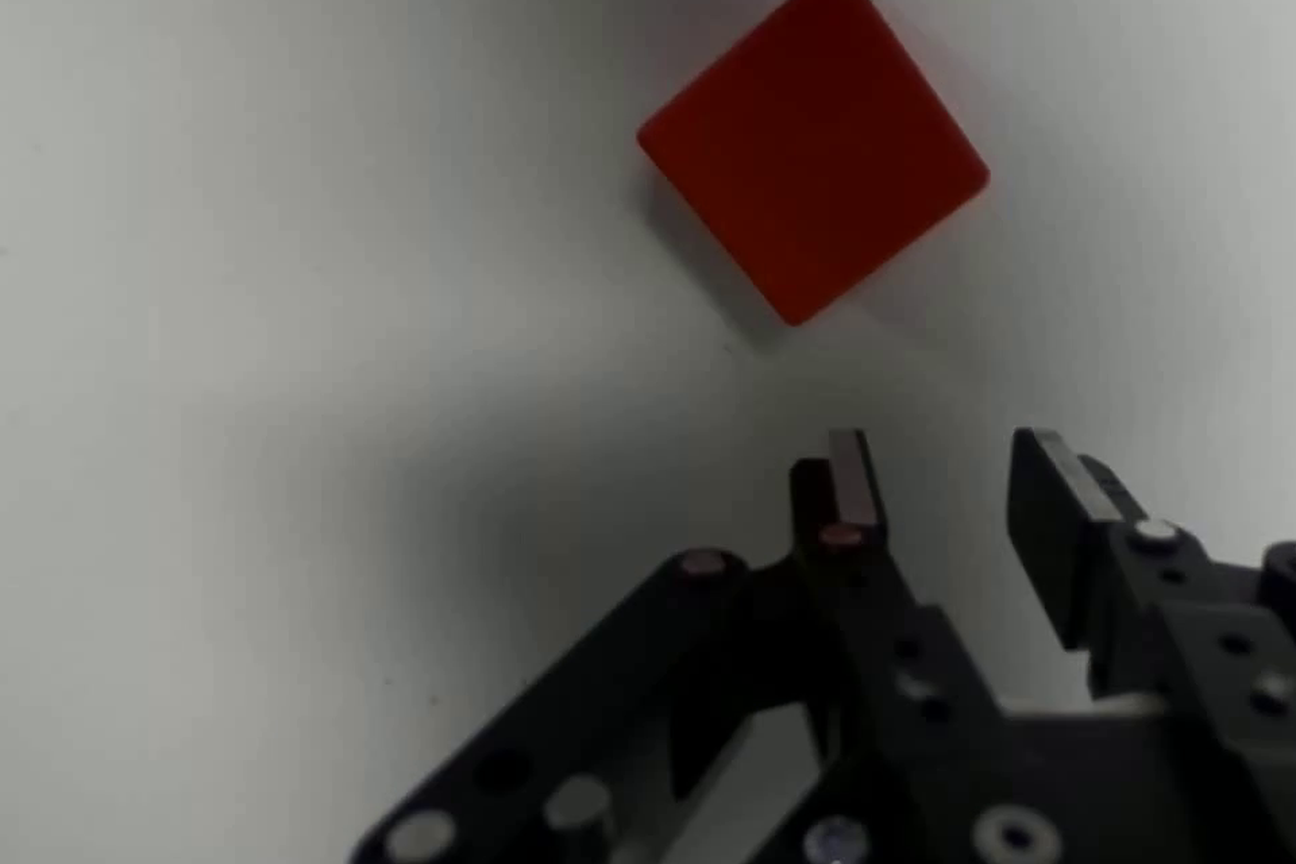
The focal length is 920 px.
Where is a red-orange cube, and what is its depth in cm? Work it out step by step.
Pixel: (814, 146)
Edges: (710, 233), (918, 66)
Size in pixels = √((918 − 710)² + (233 − 66)²) = 267 px
Physical size ≈ 5.0 cm
Depth = focal length × physical size / size in pixels = 920 × 5.0 / 267 = 17.2 cm
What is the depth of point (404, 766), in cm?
29.4
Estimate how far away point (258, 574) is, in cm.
26.9
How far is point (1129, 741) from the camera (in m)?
0.086
